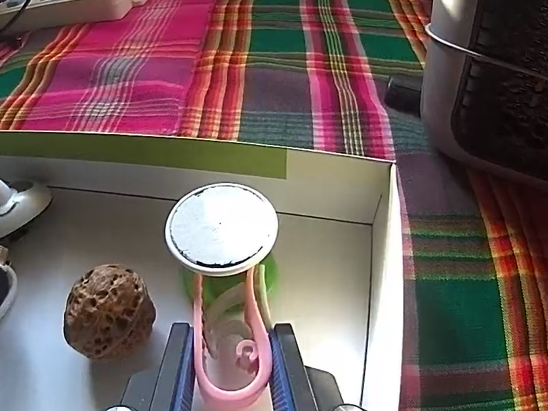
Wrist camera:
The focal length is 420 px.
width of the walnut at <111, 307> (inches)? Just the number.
1.1
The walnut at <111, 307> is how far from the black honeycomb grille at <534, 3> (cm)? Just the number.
17.7
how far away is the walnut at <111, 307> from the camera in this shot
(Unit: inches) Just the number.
4.7
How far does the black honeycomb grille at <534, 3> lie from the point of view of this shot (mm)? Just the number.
101
